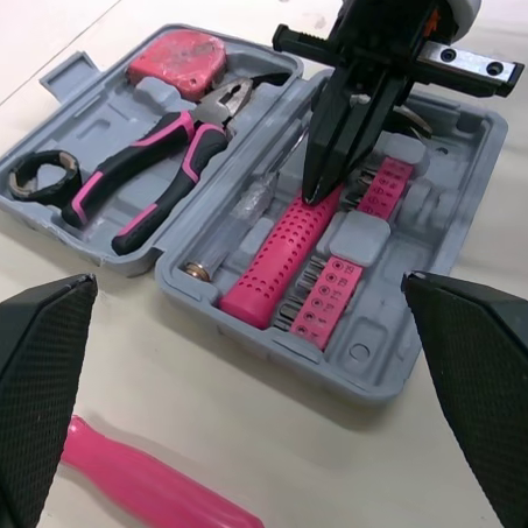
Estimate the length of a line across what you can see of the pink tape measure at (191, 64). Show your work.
Actual size ≈ 6.0 cm
Edge pixels: (143, 50), (221, 73)
Size in the image = sqrt((221 - 143)^2 + (73 - 50)^2) = 81 px
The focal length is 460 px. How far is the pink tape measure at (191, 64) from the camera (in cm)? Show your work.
Depth = focal length * actual size / size in the image = 460 * 6.0 / 81 = 34.1 cm
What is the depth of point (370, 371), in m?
0.18
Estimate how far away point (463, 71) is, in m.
0.20
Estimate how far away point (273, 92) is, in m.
0.30
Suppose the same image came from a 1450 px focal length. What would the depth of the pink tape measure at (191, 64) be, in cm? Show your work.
Depth = focal length * actual size / size in the image = 1450 * 6.0 / 81 = 107.4 cm
